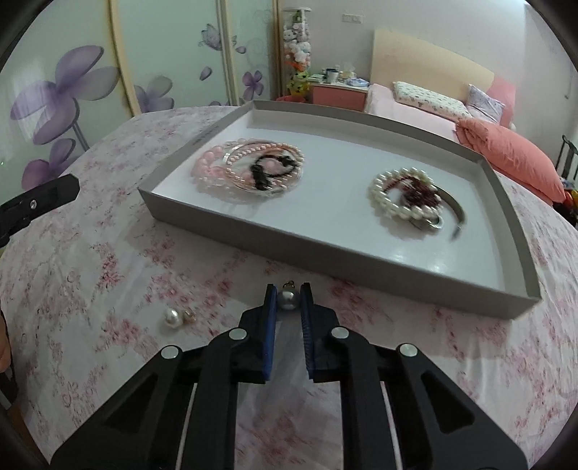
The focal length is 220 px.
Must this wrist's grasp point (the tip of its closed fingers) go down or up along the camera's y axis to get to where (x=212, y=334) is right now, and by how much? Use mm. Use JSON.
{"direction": "down", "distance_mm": 20}

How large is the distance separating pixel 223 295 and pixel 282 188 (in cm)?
9.7

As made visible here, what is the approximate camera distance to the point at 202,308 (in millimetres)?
123

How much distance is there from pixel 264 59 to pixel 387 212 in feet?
6.52

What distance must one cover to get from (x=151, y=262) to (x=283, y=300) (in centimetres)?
10.4

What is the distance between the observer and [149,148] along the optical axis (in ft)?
0.88

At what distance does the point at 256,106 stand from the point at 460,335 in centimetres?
33.3

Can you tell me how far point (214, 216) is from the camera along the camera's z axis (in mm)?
127

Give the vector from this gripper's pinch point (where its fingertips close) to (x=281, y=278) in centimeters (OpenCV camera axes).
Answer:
(-0.5, -0.9, 0.6)

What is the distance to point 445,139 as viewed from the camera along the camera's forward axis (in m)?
0.20

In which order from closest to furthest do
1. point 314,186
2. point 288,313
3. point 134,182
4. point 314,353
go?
point 314,353
point 288,313
point 314,186
point 134,182

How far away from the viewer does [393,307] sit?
11.9cm

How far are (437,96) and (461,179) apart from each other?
5.768 ft

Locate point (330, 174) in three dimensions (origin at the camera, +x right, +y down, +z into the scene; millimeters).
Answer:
(39, -57, 201)

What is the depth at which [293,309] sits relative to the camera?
4.83 inches

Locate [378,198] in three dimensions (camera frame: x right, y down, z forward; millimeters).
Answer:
(73, -30, 172)

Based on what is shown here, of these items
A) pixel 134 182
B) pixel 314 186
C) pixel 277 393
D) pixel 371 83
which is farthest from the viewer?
pixel 371 83

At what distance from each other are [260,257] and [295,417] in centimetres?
10.0

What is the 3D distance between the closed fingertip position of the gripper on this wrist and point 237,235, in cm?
4.9

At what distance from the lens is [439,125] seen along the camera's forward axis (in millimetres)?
1050

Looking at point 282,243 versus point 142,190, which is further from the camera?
point 142,190

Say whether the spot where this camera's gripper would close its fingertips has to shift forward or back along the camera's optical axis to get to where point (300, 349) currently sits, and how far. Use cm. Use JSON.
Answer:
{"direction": "back", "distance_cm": 2.2}

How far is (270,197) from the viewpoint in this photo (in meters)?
0.18

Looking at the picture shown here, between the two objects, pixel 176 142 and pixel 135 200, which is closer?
pixel 135 200

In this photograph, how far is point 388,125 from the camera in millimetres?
228

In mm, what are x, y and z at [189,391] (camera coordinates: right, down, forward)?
(-33, 53, 56)

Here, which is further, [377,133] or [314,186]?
[377,133]
